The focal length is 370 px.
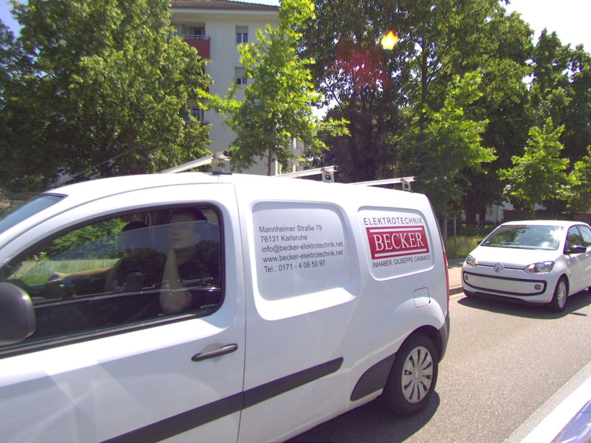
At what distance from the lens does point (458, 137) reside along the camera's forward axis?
1239 cm

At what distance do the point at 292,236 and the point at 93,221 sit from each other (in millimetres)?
1030

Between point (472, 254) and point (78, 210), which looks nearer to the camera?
point (78, 210)

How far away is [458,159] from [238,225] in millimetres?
12063

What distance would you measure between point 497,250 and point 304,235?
5647 mm

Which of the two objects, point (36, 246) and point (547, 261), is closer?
point (36, 246)

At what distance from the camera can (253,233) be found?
193cm

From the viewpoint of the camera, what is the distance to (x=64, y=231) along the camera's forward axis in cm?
153

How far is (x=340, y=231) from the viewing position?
2486 millimetres

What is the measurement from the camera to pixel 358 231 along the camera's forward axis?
2.56 meters

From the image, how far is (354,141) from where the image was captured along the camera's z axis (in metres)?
16.2

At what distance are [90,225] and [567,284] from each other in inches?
276

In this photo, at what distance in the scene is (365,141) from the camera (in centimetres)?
1615

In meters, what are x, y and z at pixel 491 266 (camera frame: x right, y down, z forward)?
(3.42, 0.76, 6.31)

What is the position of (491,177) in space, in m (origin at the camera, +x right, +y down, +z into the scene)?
(13.42, -2.94, 24.67)

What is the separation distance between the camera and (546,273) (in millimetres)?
5736

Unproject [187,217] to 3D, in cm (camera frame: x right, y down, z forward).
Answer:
(-61, -2, 210)

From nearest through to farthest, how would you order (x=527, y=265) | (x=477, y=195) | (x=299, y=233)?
(x=299, y=233), (x=527, y=265), (x=477, y=195)

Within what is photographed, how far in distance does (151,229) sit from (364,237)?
1.40 meters

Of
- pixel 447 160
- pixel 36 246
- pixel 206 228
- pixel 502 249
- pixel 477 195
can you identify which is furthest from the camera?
pixel 477 195

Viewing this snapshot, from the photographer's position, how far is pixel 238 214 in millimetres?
2034

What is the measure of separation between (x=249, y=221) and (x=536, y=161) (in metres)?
19.1

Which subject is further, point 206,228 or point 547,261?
point 547,261
